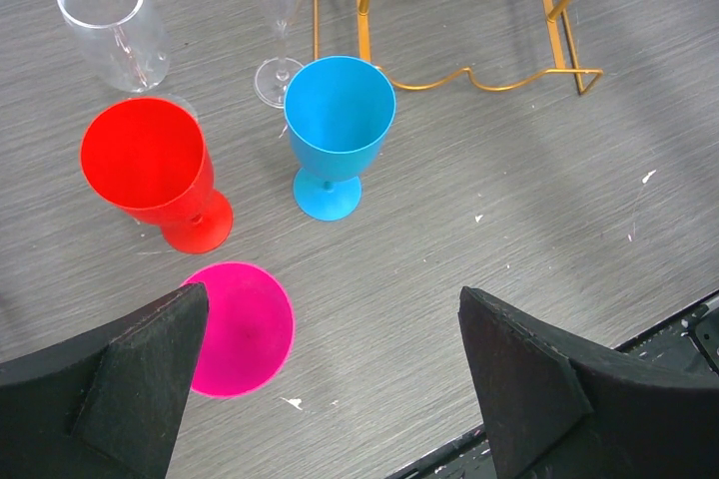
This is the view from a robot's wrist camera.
Question: Lateral offset, tool tip to the red cup near (147,167), in mm?
Answer: Probably 157 mm to the left.

Question: Where does the pink bowl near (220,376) sit laterally compared with the fingertips, in mm?
Answer: About 79 mm to the left, I think.

Question: What is the remaining forward travel for the fingers to reach the pink bowl, in mm?
Answer: It's 37 mm.

Question: I need the approach-axis distance from the fingertips to the red cup near (147,167). Answer in mm.
Answer: 196 mm in the pointing direction.

